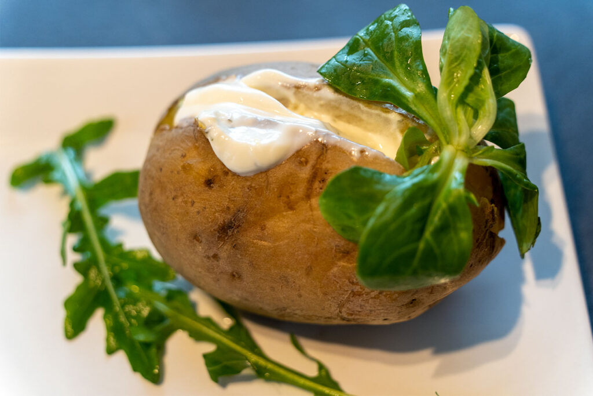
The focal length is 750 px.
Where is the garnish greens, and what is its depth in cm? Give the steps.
Position in the image: (461, 119)
Edges: (411, 287), (451, 9)
Size in the image = √((451 - 411)² + (287 - 9)²) = 281 px
Physical size ≈ 7.5 cm
Distance from the camera = focal length · physical size / size in the image = 750 · 7.5 / 281 = 20.0 cm
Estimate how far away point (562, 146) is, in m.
0.310
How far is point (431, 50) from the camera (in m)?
0.295
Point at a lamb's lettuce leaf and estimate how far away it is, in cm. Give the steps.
Position in the image: (513, 175)
Edges: (498, 99), (529, 247)
Size in the image = √((529 - 498)² + (247 - 99)²) = 151 px
Physical size ≈ 4.4 cm
Distance from the camera = focal length · physical size / size in the image = 750 · 4.4 / 151 = 21.9 cm
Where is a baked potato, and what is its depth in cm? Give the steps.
Position in the image: (283, 226)
Edges: (138, 193), (479, 271)
Size in the image = √((479 - 138)² + (271 - 193)²) = 350 px
Physical size ≈ 10.3 cm
Distance from the camera = focal length · physical size / size in the image = 750 · 10.3 / 350 = 22.1 cm
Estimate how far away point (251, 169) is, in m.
0.215
